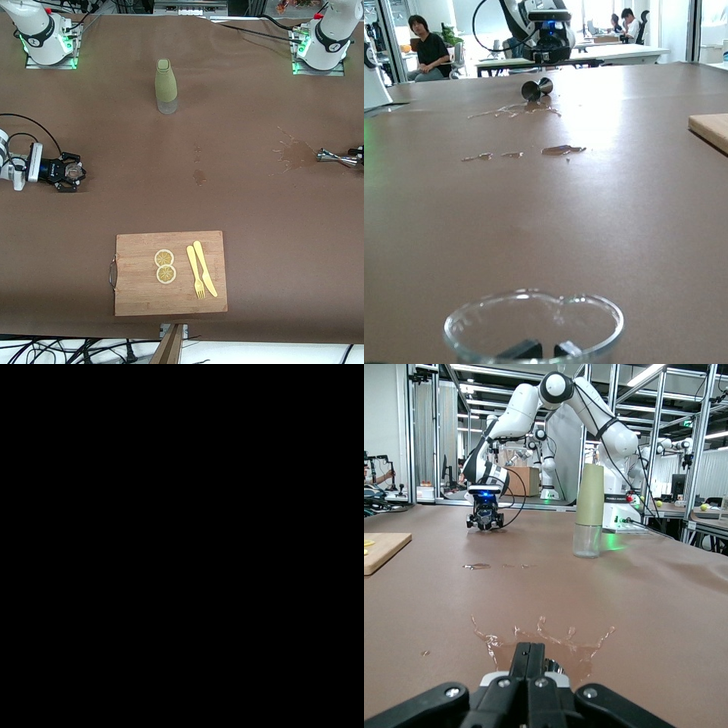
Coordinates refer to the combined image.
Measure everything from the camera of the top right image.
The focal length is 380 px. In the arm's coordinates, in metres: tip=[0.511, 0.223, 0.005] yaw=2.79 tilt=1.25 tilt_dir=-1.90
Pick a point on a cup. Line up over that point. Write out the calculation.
Cup: pixel (533, 341)
Where the gripper would land: (553, 351)
Error right in the image ≈ -0.005 m
Error up in the image ≈ -0.012 m, after correcting for the viewing angle (in raw pixels, the point is above the landing spot)
Image right, in the arm's axes = (cos(yaw), sin(yaw)) = (cos(2.79), sin(2.79)) = (-0.939, 0.344)
Image up, in the arm's axes = (-sin(yaw), cos(yaw)) = (-0.344, -0.939)
Move = error right × image right + error up × image up = -0.005 × (-0.939, 0.344) + (-0.012) × (-0.344, -0.939) = (0.009, 0.010) m
Target = tip + move = (0.511, 0.223) + (0.009, 0.010) = (0.520, 0.233) m
Length of the move = √(0.009² + 0.010²) = 0.013 m
Lined up already (within 0.02 m)? 0.013 < 0.02, so yes
